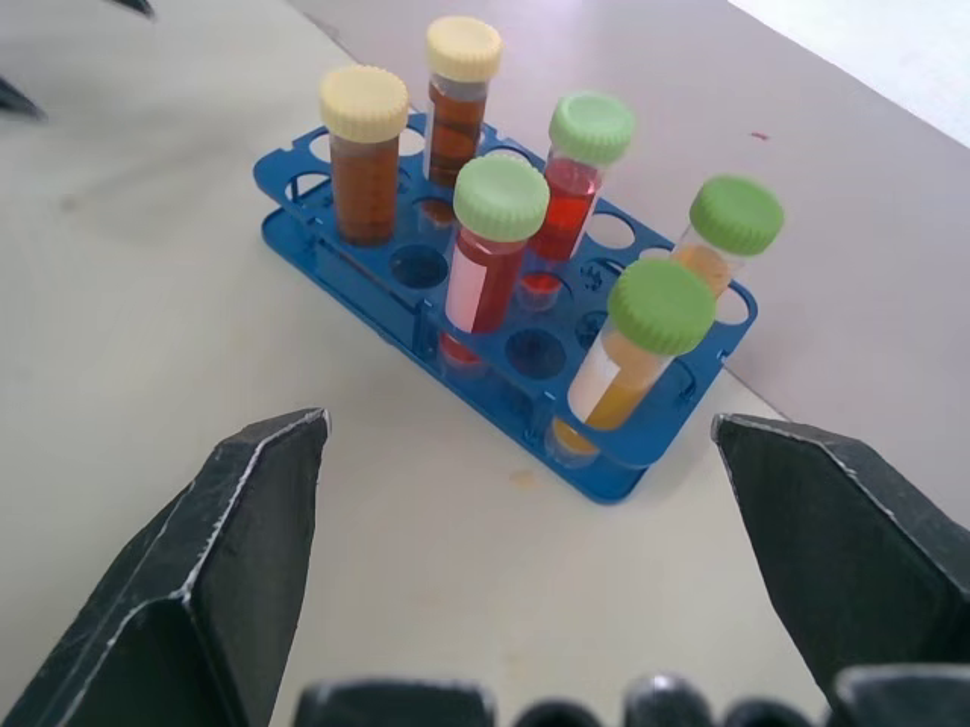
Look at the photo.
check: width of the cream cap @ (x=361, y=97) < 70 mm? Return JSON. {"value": true}
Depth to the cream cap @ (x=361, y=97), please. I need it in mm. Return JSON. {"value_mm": 225}
